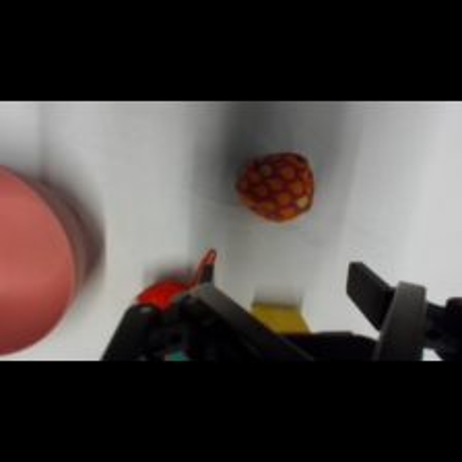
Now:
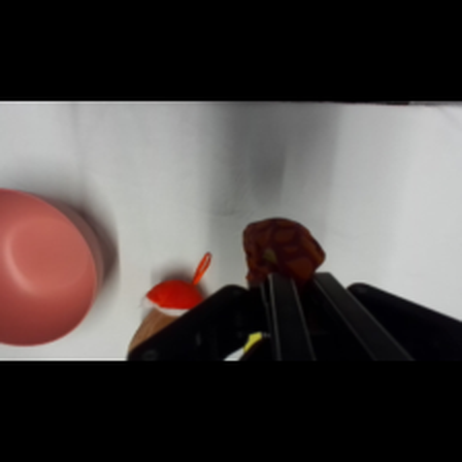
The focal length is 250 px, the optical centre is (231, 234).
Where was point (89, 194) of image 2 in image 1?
[72, 173]
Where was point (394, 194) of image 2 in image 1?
[431, 192]
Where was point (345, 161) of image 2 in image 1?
[379, 151]
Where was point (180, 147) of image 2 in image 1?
[186, 121]
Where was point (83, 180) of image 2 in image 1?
[65, 155]
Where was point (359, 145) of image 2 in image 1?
[396, 132]
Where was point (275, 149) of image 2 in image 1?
[299, 131]
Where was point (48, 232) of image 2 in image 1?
[19, 216]
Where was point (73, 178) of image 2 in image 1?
[52, 151]
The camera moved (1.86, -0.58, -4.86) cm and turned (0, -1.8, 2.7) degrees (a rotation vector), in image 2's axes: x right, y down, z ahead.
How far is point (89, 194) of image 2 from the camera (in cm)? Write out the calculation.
Match in image 1: (72, 173)
Lens distortion: small
With the camera's turn undone = (72, 173) rotated by (0, 1.8, -2.7) degrees = (80, 181)
Shift in y = 181 - 194 = -13 px
Pixels from centre = 181 - 234 = -53 px
Depth = (focal length · move down - pixels from centre · move ahead) / shift = (250 · (-0.58) - (-53) · (-4.86)) / (-13) = (-145 - 257.58) / (-13) = -402.58 / (-13) = 31.0 cm
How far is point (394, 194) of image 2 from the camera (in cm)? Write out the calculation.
Match in image 1: (431, 192)
Lens distortion: small
With the camera's turn undone = (431, 192) rotated by (0, 1.8, -2.7) degrees = (442, 181)
Shift in x = 442 - 394 = 48 px
Pixels from centre = 442 - 231 = 211 px
Depth = (focal length · move right - pixels from centre · move ahead) / shift = (250 · 1.86 - 211 · (-4.86)) / 48 = (465 - (-1025.46)) / 48 = 1490.46 / 48 = 31.1 cm
